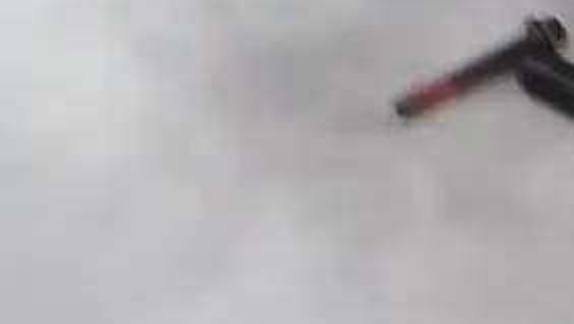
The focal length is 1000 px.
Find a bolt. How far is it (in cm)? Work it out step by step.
Pixel: (546, 35)
Edge pixels: (394, 106), (562, 26)
Apparent size = √((562 - 394)² + (106 - 26)²) = 186 px
Actual size ≈ 7.8 cm
Distance = focal length · actual size / apparent size = 1000 · 7.8 / 186 = 41.9 cm
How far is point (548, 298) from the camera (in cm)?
36.8
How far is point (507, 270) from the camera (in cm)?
37.5
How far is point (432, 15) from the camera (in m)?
0.442
